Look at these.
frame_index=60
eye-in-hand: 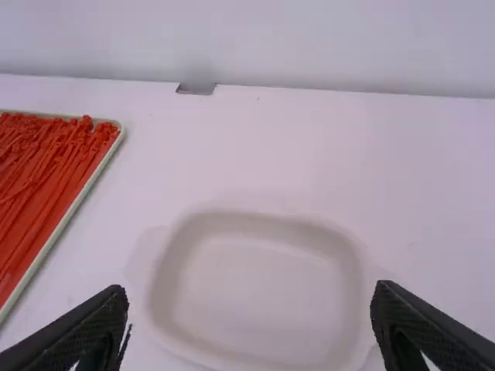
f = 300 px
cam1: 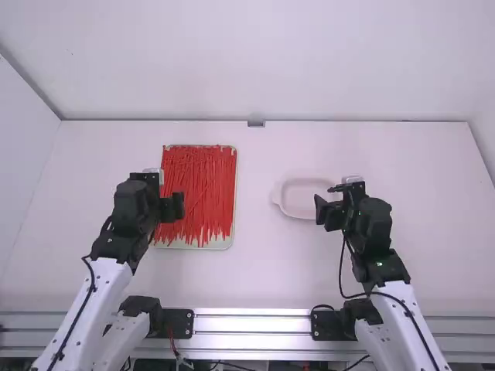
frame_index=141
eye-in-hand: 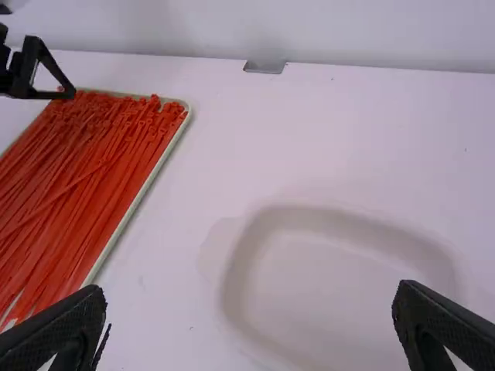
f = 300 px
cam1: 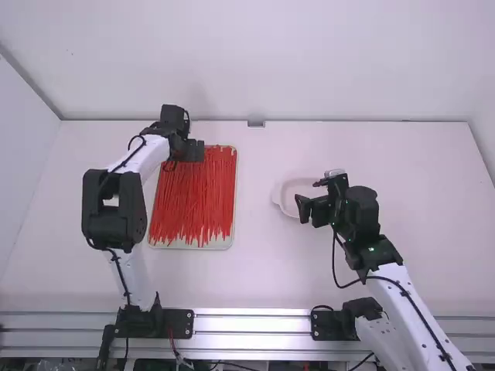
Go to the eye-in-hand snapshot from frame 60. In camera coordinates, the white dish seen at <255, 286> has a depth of 29.3 cm.
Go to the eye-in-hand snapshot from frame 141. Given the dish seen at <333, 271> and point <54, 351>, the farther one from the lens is the dish seen at <333, 271>.
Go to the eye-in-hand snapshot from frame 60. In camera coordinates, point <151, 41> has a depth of 49.9 cm.
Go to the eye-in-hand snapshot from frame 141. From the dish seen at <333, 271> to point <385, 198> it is 10.0 cm.
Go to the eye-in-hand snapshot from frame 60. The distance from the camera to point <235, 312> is 27.9 cm.
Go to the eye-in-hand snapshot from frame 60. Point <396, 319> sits 8.0 cm from the camera.
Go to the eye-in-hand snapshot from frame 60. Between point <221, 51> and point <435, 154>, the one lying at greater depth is point <221, 51>.
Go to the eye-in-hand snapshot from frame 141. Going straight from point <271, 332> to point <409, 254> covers 13.9 cm.
